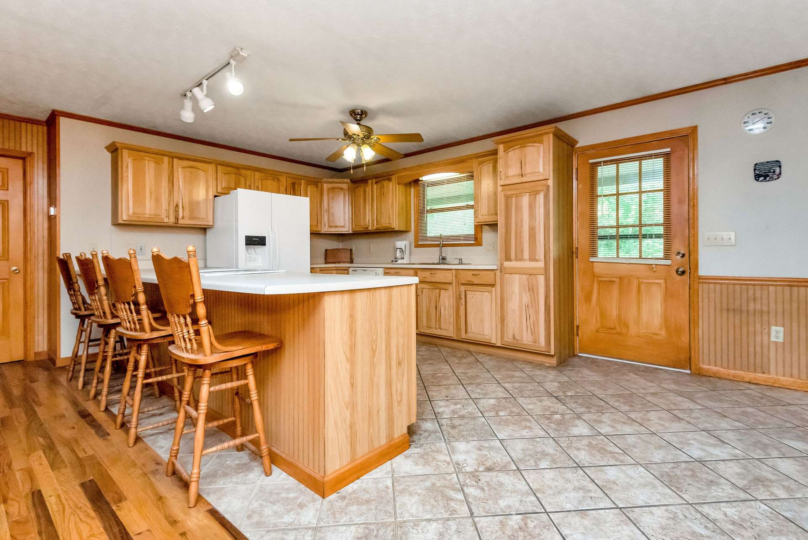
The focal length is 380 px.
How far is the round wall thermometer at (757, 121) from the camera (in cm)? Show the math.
Endpoints: (741, 121), (774, 121)
Real size ≈ 25.6 cm
Size in pixels = 774 − 741 = 33 px
Depth = focal length × real size ÷ size in pixels = 380 × 25.6 ÷ 33 = 294.8 cm
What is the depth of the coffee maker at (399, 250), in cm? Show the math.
Endpoints: (401, 240), (401, 263)
Real size ≈ 31.6 cm
Size in pixels = 263 − 240 = 23 px
Depth = focal length × real size ÷ size in pixels = 380 × 31.6 ÷ 23 = 522.1 cm
